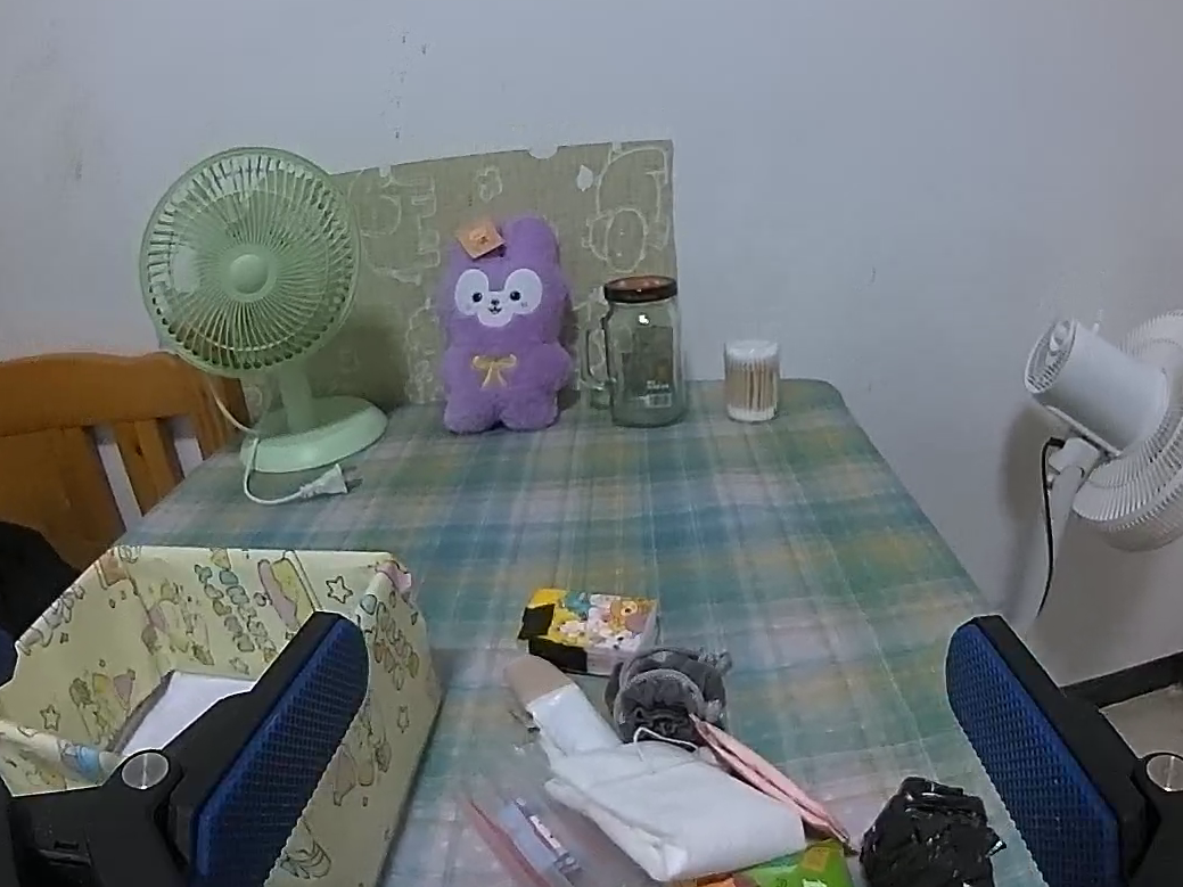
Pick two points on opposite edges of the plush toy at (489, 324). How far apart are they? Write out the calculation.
Physical size ≈ 12.4 cm
Edges: (445, 327), (561, 321)
Size in the image = √((561 - 445)² + (327 - 321)²) = 116 px
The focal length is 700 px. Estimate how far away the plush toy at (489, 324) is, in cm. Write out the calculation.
Distance from the camera = focal length × physical size / size in the image = 700 × 12.4 / 116 = 74.8 cm
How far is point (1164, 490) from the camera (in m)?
0.592
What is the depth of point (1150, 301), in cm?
81.2
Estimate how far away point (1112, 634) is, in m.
1.050
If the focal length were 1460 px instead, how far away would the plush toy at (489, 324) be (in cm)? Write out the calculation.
Distance from the camera = focal length × physical size / size in the image = 1460 × 12.4 / 116 = 156.1 cm
